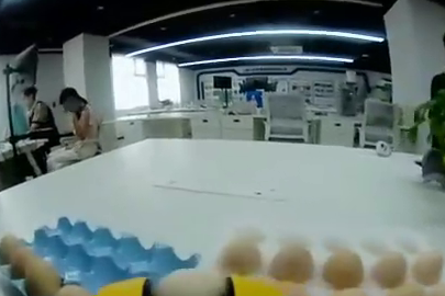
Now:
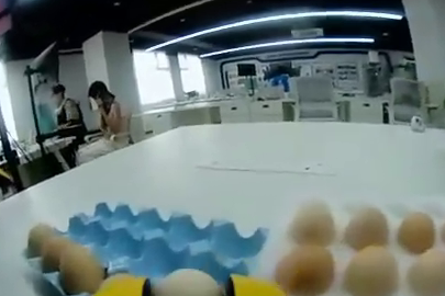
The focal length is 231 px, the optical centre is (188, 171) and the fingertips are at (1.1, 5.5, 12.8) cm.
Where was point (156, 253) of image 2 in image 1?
[105, 269]
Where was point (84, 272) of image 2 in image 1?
[45, 281]
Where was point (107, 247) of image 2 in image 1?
[65, 260]
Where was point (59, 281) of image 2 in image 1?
[25, 287]
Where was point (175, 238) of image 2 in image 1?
[122, 257]
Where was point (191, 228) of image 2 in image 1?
[137, 248]
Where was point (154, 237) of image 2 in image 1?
[103, 255]
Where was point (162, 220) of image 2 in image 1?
[114, 239]
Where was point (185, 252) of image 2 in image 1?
[127, 271]
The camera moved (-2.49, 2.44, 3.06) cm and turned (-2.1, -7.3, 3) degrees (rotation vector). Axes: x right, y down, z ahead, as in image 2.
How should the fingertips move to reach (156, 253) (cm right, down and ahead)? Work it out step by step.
In image 1: (105, 269)
Lens distortion: too large to triangulate
Depth ≈ 19.6 cm
Right of the camera ≈ -2.9 cm
Down from the camera ≈ 7.3 cm
Offset = (right, down, depth) - fingertips = (-2.9, 7.3, 19.6) - (1.1, 5.5, 12.8) = (-4.0, 1.8, 6.8) cm
Between the fingers? no
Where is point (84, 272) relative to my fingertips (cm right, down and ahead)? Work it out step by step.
In image 1: (45, 281)
Lens distortion: too large to triangulate
Depth ≈ 15.1 cm
Right of the camera ≈ -8.0 cm
Down from the camera ≈ 7.7 cm
Offset = (right, down, depth) - fingertips = (-8.0, 7.7, 15.1) - (1.1, 5.5, 12.8) = (-9.1, 2.2, 2.3) cm
Between the fingers? no
